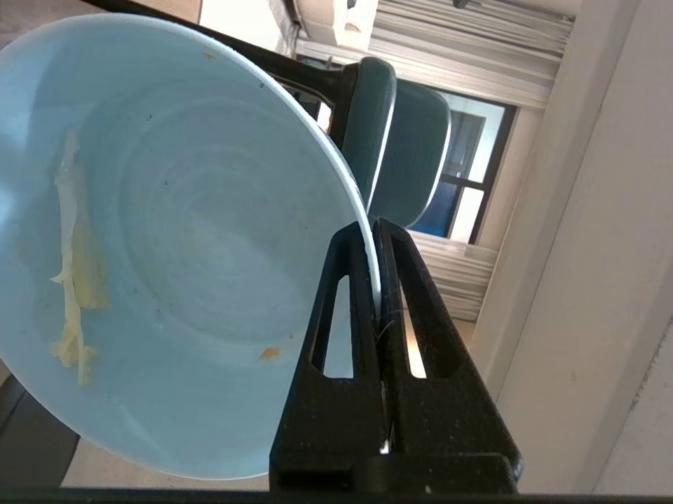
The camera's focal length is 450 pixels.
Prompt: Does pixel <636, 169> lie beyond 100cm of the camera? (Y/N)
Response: N

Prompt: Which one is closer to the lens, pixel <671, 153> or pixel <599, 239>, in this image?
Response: Pixel <671, 153>

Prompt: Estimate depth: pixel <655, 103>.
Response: Around 45cm

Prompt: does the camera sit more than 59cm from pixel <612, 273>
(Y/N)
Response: N

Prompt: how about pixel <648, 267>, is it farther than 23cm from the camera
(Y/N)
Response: Y

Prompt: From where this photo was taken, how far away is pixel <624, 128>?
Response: Around 48cm

